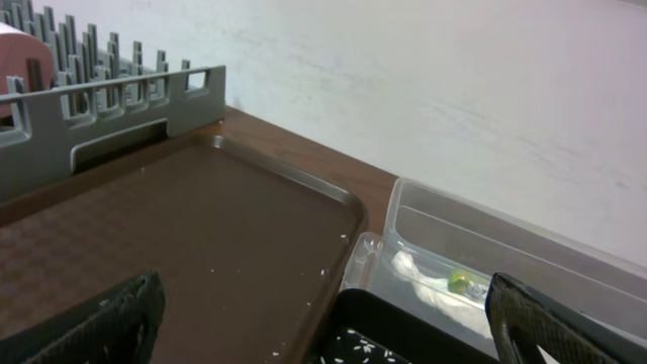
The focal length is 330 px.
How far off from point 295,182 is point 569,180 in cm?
44.1

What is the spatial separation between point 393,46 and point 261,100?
0.911 feet

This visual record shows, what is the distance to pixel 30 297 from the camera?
0.243m

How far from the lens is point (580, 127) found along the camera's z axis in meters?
0.496

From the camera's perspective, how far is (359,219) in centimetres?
44.7

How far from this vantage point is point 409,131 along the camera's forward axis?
23.07 inches

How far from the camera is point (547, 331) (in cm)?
6.8

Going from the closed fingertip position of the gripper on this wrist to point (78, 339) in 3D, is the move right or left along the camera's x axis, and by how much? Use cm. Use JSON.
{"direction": "left", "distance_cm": 4.8}

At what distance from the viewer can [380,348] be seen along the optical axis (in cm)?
28.9

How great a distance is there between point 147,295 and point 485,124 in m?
0.567

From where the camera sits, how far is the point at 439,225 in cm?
37.4

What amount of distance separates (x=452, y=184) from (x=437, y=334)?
371mm

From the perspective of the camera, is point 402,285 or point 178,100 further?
point 178,100

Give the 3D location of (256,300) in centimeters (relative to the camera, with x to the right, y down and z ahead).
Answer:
(-5.8, 10.9, 29.6)

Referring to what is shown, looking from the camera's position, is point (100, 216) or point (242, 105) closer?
point (100, 216)

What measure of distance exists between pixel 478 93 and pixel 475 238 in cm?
27.1

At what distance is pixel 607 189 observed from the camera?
512mm

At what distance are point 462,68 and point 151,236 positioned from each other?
0.501 m

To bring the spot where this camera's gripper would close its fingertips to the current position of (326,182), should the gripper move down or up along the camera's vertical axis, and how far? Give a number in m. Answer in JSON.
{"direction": "up", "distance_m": 0.032}

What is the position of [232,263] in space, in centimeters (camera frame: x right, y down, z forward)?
(-8.8, 8.2, 32.6)

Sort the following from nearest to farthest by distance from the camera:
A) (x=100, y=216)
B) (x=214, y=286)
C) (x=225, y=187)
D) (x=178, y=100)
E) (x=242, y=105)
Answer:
(x=214, y=286) → (x=100, y=216) → (x=225, y=187) → (x=178, y=100) → (x=242, y=105)

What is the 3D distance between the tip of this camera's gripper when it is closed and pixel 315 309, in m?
0.225

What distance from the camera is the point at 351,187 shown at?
21.12 inches

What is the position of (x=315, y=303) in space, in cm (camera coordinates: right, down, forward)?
(-0.4, 11.6, 31.0)

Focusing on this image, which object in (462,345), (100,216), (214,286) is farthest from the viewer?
(100,216)

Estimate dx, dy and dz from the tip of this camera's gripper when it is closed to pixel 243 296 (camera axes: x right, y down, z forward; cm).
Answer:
(-7.0, 7.0, 20.1)
